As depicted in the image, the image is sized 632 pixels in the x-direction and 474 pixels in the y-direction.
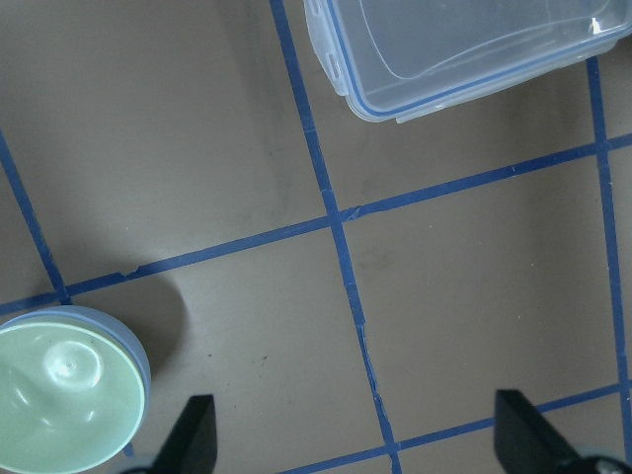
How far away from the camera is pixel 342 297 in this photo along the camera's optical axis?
41.6 centimetres

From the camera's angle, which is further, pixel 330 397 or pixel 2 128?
pixel 330 397

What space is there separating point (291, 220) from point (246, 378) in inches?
6.20

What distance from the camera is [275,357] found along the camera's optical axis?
427mm

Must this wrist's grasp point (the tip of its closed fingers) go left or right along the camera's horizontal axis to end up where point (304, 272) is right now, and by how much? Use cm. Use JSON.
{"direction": "left", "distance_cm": 2.4}

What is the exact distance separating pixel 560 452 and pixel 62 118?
0.394 metres

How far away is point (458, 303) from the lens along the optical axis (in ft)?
1.384

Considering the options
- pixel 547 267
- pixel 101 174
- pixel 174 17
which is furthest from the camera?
pixel 547 267

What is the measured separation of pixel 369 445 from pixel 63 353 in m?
0.298

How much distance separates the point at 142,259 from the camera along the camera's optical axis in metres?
0.398

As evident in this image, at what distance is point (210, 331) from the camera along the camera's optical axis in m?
0.417

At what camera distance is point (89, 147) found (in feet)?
1.221

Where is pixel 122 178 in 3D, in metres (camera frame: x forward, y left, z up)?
(0.380, 0.161, 0.049)

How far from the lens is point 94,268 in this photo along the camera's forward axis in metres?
0.398

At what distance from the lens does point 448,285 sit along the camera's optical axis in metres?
0.417

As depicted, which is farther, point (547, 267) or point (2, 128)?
point (547, 267)

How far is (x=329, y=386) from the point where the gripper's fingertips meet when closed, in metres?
0.290

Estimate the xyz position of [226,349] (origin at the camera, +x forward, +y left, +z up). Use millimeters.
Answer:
(422, 84, -103)

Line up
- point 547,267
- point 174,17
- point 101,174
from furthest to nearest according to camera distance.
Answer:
point 547,267
point 101,174
point 174,17

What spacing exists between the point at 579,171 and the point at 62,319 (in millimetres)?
437

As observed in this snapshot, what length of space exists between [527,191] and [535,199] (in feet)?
0.037

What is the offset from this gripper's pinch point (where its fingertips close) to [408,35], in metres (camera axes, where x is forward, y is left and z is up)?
(0.144, -0.048, 0.192)

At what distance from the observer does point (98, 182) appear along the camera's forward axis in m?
0.379

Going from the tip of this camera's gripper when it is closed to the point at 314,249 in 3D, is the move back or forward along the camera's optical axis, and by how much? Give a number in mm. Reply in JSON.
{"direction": "forward", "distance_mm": 243}

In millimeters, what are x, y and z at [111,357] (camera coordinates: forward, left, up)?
(399, 180, -105)

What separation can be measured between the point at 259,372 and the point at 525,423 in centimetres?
33.5
